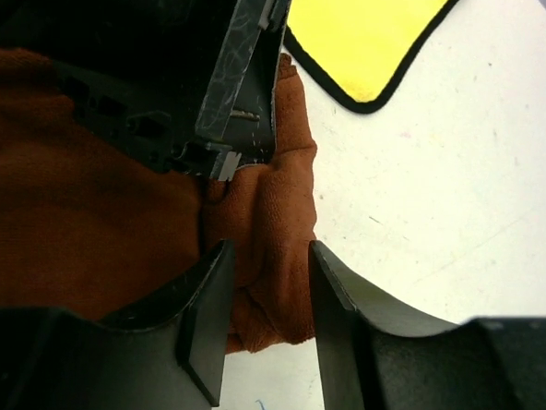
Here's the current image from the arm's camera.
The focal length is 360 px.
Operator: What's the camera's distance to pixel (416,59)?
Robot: About 13in
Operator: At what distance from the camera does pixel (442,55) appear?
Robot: About 14in
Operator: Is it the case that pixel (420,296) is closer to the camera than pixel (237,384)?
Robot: Nope
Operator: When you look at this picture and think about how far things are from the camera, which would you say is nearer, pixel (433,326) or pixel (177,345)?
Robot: Pixel (433,326)
